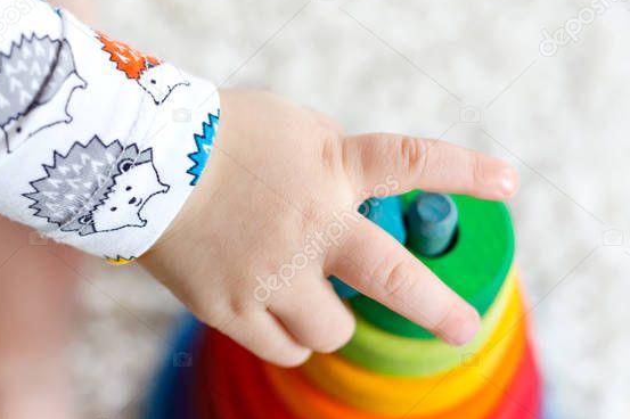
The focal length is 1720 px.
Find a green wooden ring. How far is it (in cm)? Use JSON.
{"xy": [420, 352], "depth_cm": 50.8}
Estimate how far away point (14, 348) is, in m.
0.576
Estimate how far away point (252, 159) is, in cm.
48.2
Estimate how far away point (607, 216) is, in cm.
64.8
